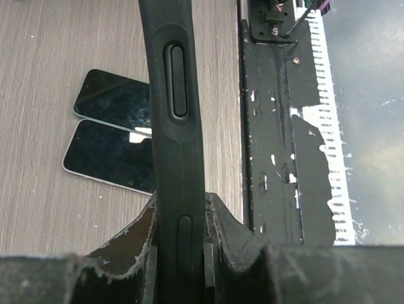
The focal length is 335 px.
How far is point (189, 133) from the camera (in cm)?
8.0
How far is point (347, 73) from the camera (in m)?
0.492
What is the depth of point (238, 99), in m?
0.463
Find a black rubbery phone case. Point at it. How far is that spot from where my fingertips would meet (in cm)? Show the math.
Where the fingertips would meet: at (186, 197), depth ~ 14.9 cm
Black rubbery phone case: at (176, 85), depth ~ 8.0 cm
Ahead = object depth - fingertip depth = 8.0 - 14.9 = -6.9 cm
Right of the fingertips ~ -0.1 cm
Down from the fingertips ~ -3.5 cm
Straight-line distance = sqrt(ahead**2 + right**2 + down**2) = sqrt((-6.9)**2 + (-0.1)**2 + (-3.5)**2) = 7.7 cm
